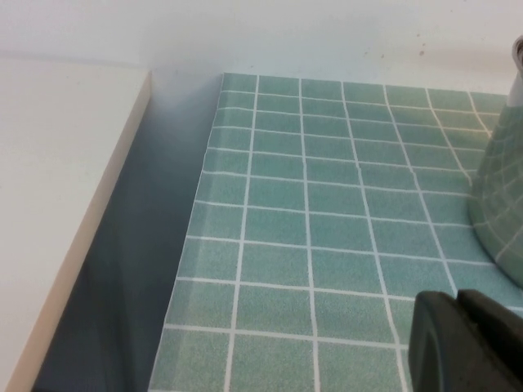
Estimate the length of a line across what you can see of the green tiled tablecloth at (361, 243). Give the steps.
Real size ≈ 22.8 cm
Edges: (187, 231), (484, 252)
Size in the image = sqrt((484 - 187)^2 + (252 - 231)^2) = 298 px
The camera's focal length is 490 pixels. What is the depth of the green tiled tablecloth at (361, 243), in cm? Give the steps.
Distance from the camera = focal length * real size / size in the image = 490 * 22.8 / 298 = 37.5 cm
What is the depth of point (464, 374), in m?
0.077
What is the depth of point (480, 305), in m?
0.101
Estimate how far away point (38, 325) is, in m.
0.313
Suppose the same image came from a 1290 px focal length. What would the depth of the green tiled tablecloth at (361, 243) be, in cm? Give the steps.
Distance from the camera = focal length * real size / size in the image = 1290 * 22.8 / 298 = 98.7 cm
